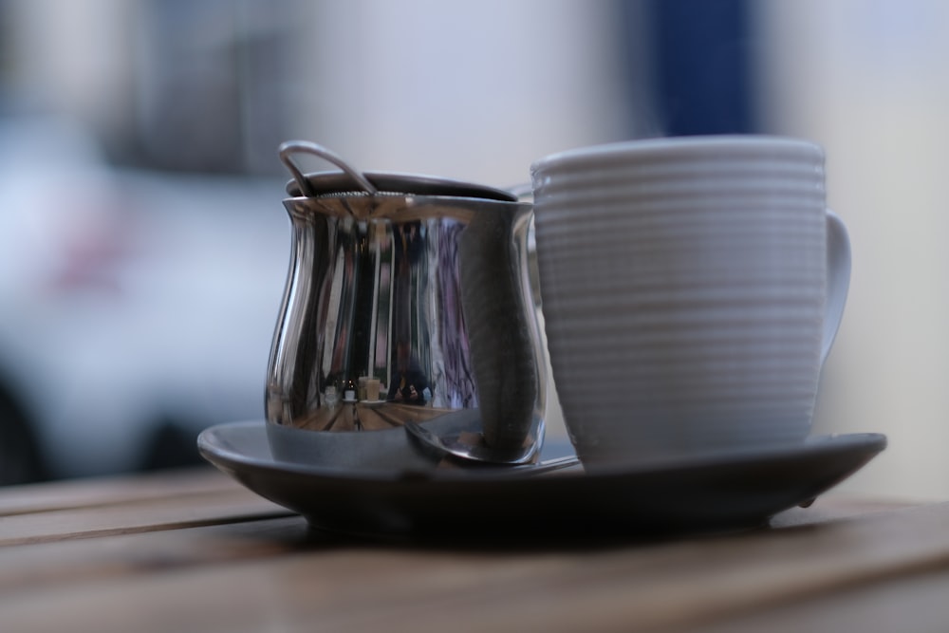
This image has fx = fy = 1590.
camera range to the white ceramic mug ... 45.1 centimetres.
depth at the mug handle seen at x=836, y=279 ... 51.8 centimetres.
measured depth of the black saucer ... 39.9 centimetres.
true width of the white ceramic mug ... 8.8 centimetres.
